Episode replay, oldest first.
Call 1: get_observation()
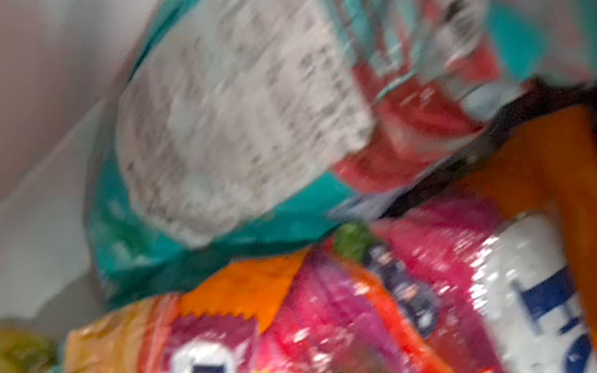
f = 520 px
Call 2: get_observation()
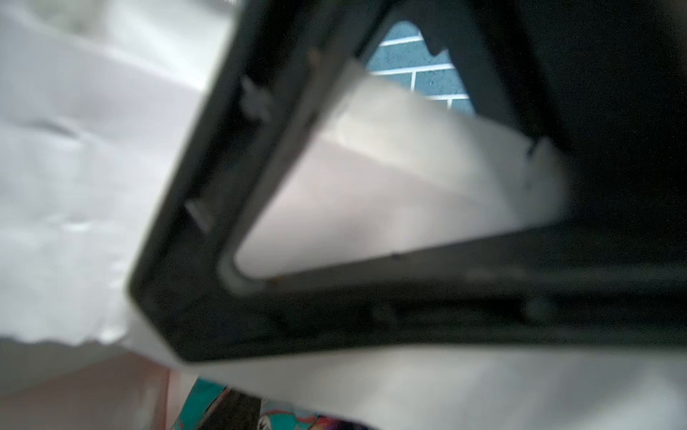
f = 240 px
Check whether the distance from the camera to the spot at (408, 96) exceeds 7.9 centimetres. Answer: no
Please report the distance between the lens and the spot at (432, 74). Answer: 39.0 centimetres
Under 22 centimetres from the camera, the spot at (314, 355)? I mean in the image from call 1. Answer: yes
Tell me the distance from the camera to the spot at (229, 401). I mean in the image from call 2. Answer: 13.0 centimetres
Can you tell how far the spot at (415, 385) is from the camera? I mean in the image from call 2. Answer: 3.2 centimetres
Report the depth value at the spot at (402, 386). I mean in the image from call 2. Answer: 3.2 centimetres
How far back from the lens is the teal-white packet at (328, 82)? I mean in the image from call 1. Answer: 11.1 centimetres
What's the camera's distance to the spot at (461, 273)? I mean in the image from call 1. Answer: 10.6 centimetres
